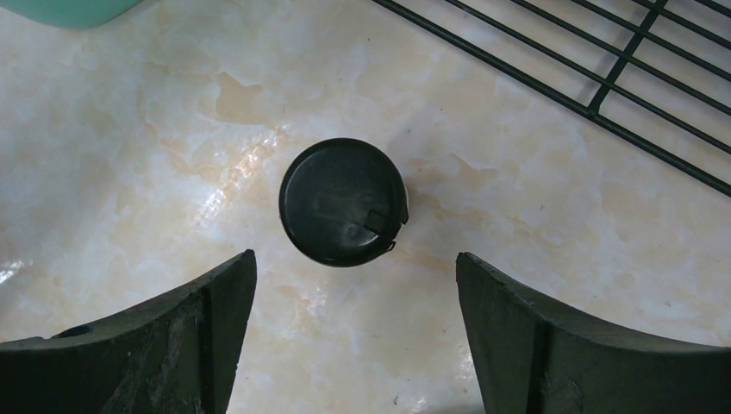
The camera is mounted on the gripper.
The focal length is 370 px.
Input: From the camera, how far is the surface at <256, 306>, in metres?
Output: around 0.230m
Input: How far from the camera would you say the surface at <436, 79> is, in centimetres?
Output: around 21.4cm
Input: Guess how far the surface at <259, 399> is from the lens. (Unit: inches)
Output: around 9.0in
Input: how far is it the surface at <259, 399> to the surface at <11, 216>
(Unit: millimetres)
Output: around 213mm
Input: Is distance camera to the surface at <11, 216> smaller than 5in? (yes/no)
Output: no
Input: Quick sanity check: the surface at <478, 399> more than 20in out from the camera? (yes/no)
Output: no
